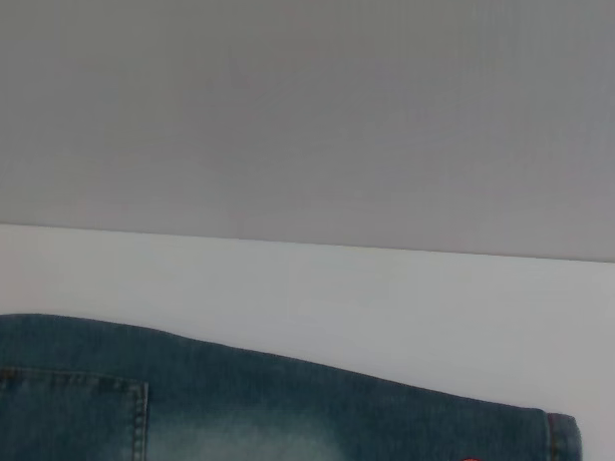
Prompt: From this vantage point, how far off is the surface at (494, 244)? In millimeters, please. Roughly is fine. Don't use digits.
Response: Four hundred sixty-three millimetres

Prompt: Work out whether the surface at (158, 436) or the surface at (63, 279) is the more distant one.
Response: The surface at (63, 279)

Prompt: Does the camera see the surface at (605, 396) at a greater distance than the surface at (544, 314)?
Response: No

Prompt: i need the depth for the surface at (533, 100)
In millimeters, please. Roughly is fine. Don't use digits.
Response: Three hundred seventy-six millimetres

Prompt: How far from the camera would you say the surface at (132, 390) is? In millimeters, please. Roughly is fine. Don't use digits.
Response: Four hundred six millimetres

Prompt: How far is the surface at (544, 314) to the surface at (605, 396)? In millimeters, please. Roughly is fine. Don't use digits.
Response: Seventy millimetres

